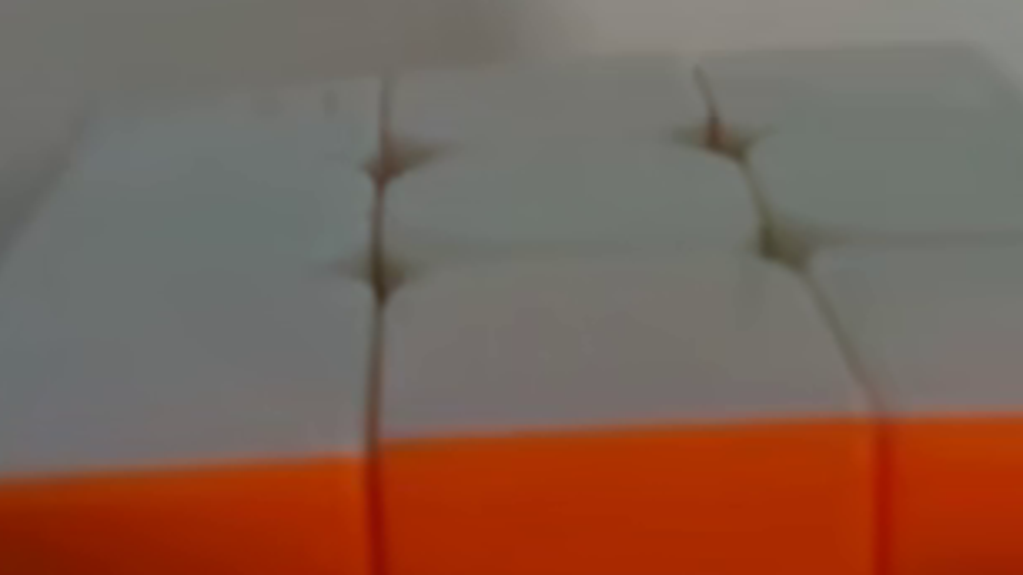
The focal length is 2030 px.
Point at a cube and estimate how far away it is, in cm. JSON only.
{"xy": [626, 449], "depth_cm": 7.3}
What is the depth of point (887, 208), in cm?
9.5
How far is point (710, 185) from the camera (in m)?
0.10
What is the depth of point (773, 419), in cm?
7.3
